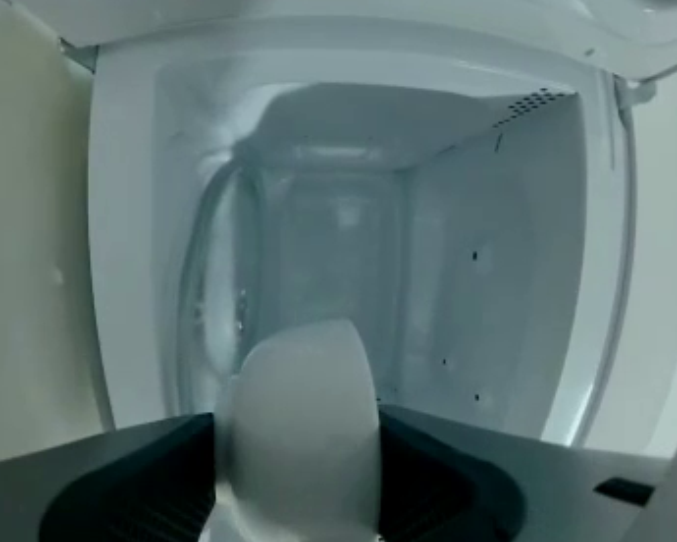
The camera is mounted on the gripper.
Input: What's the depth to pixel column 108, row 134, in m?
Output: Around 0.084 meters
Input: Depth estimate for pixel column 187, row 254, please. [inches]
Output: Around 4.7 inches
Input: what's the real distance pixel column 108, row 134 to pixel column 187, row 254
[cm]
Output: Around 5.9 centimeters
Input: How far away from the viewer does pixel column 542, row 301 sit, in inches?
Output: Around 5.2 inches
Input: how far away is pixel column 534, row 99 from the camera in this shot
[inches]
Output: Around 4.3 inches
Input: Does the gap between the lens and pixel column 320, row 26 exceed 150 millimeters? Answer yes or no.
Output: No
